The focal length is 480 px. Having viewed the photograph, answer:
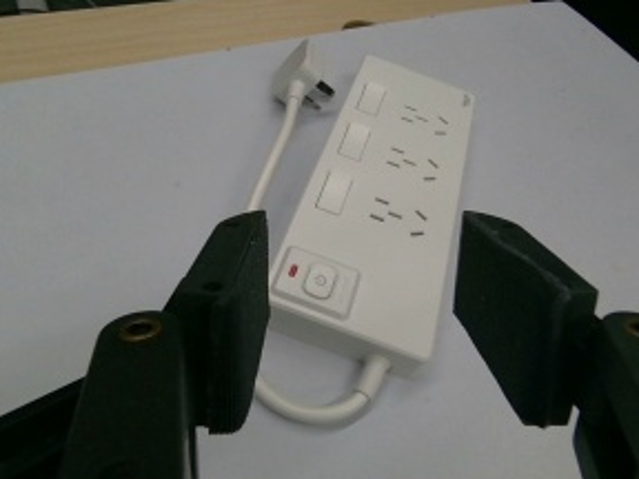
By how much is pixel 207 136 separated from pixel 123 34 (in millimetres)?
147

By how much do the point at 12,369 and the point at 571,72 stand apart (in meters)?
0.479

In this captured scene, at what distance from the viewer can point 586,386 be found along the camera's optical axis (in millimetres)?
74

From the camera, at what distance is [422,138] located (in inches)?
12.06

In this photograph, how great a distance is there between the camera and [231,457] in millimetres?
204

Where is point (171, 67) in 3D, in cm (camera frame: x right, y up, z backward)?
(-10.2, 11.9, -33.7)

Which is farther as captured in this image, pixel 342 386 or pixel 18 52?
pixel 18 52

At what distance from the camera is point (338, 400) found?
22.6cm

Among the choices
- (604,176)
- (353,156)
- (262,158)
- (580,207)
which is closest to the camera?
(353,156)

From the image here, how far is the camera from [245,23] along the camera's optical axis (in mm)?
417

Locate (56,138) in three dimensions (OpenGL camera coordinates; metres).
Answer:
(-0.153, 0.059, -0.283)

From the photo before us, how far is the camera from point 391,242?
25.3 cm

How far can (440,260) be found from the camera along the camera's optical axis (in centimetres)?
25.3

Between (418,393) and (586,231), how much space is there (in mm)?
179

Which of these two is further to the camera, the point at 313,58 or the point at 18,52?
the point at 18,52

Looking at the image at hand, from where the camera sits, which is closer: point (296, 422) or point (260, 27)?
point (296, 422)

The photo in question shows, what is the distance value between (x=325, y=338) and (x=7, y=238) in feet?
0.542

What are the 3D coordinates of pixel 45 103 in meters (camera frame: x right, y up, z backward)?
(-0.167, 0.083, -0.296)

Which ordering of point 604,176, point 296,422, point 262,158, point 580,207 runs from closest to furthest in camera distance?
point 296,422
point 262,158
point 580,207
point 604,176

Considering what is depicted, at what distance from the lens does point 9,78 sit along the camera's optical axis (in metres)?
0.333

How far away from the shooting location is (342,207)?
26.1 cm

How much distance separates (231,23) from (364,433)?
34.9 cm
